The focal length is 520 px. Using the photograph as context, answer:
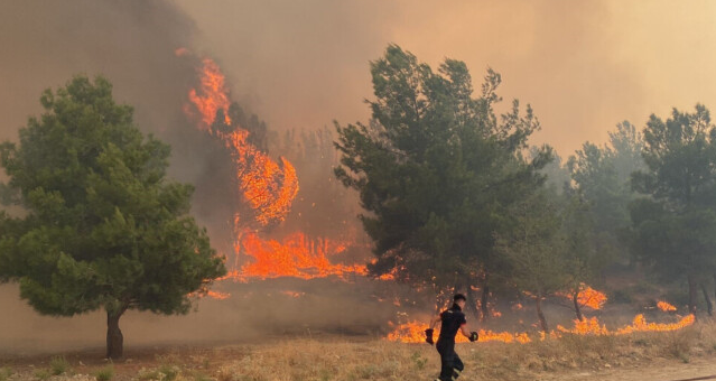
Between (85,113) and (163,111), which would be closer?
(85,113)

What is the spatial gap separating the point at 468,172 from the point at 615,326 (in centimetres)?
1691

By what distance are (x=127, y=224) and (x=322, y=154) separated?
46.2 meters

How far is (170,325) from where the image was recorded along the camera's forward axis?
35.2m

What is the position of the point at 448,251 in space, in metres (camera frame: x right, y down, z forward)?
(5.39, 3.61, 30.21)

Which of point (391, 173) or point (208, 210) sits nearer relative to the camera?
point (391, 173)

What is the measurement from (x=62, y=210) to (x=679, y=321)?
39.6 m

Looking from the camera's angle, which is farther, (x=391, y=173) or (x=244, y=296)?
(x=244, y=296)

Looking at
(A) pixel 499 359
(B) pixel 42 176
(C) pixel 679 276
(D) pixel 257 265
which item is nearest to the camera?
(A) pixel 499 359

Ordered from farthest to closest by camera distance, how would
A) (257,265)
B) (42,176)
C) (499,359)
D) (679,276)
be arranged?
(257,265) → (679,276) → (42,176) → (499,359)

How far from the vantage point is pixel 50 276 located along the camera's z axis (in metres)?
19.2

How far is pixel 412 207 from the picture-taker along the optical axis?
3106 cm

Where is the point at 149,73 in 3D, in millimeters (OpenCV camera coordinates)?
(-22124, -12466, 56453)

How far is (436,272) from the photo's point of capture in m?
30.1

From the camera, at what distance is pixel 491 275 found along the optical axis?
99.4ft

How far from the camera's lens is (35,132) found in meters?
22.6

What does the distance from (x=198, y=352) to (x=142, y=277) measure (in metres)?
4.84

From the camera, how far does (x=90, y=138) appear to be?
69.2ft

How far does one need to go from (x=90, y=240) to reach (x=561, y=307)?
38.2 metres

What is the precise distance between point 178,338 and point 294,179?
1085 inches

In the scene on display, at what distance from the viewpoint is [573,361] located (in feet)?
56.0

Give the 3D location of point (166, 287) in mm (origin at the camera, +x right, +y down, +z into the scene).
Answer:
(-7127, 3625, 19657)

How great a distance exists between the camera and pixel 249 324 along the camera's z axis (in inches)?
1400
